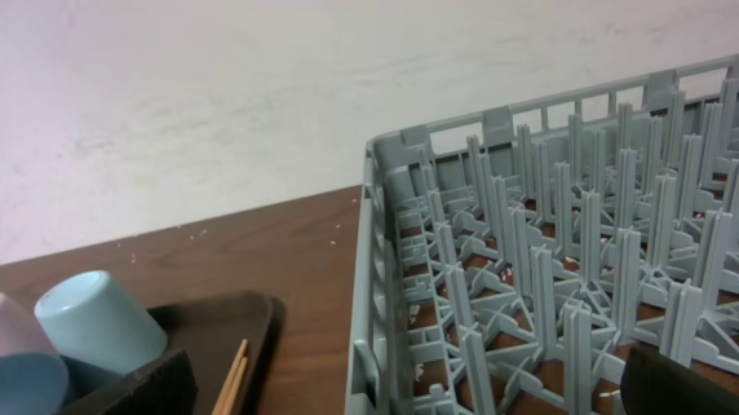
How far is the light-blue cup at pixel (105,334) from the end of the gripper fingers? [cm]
35.3 cm
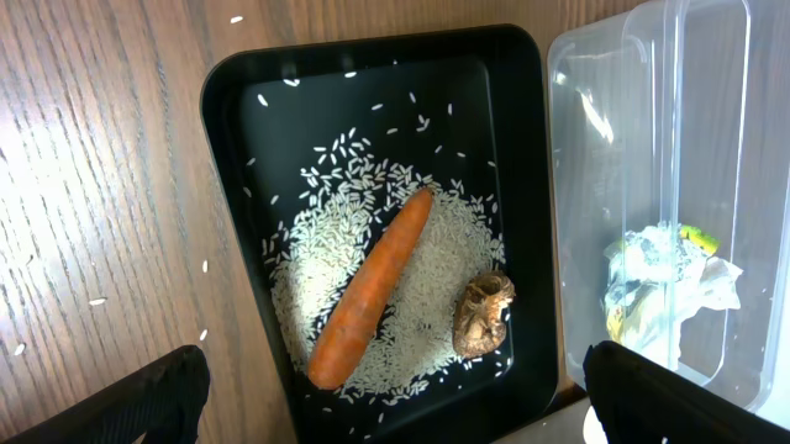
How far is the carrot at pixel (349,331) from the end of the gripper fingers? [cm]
14.1 cm
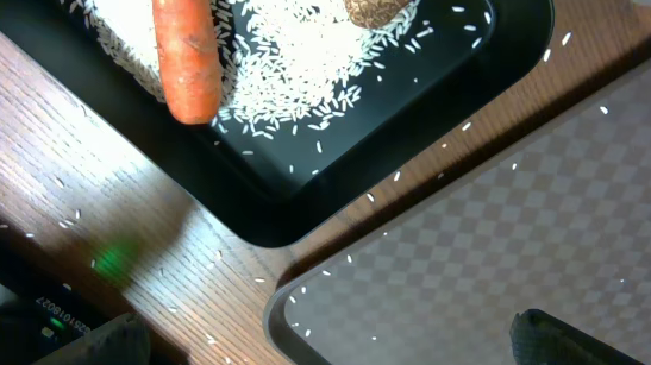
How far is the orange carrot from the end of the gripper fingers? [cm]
14.7 cm
